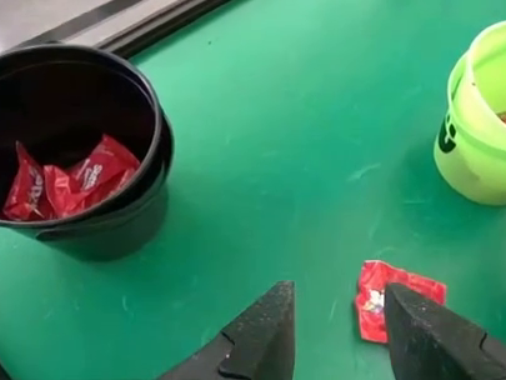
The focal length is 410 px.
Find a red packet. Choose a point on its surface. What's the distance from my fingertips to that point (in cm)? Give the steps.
Where the fingertips would meet: at (342, 299), depth ~ 11.0 cm
Red packet: at (80, 186), depth ~ 34.7 cm
Forward = object depth - fingertip depth = 34.7 - 11.0 = 23.7 cm
Right of the fingertips ~ -20.4 cm
Down from the fingertips ~ -5.5 cm
Straight-line distance = sqrt(forward**2 + right**2 + down**2) = sqrt(23.7**2 + (-20.4)**2 + (-5.5)**2) = 31.8 cm
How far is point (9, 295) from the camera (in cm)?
33.2
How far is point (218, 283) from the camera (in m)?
0.354
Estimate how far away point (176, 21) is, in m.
0.460
